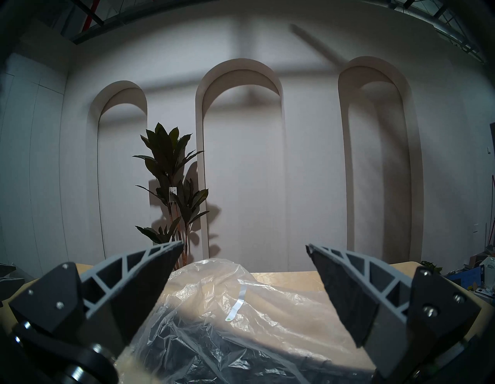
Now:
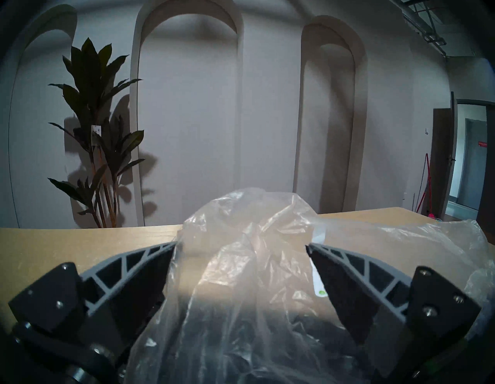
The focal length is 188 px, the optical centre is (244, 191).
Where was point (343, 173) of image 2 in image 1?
[406, 211]
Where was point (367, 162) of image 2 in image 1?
[430, 197]
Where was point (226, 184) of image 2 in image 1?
[280, 229]
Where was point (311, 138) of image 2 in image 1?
[365, 179]
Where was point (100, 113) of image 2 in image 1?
[175, 177]
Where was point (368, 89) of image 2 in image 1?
[418, 120]
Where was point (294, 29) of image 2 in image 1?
[329, 79]
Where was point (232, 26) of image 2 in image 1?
[275, 89]
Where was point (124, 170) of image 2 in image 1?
[194, 220]
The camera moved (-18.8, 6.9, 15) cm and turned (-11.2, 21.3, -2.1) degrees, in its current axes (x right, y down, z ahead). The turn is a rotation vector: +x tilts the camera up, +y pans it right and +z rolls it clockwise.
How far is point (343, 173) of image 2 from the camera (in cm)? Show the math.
In image 1: (406, 211)
Lens distortion: too large to triangulate
Estimated depth ≈ 200.6 cm
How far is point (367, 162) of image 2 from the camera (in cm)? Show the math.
In image 1: (430, 197)
Lens distortion: too large to triangulate
Estimated depth ≈ 183.3 cm
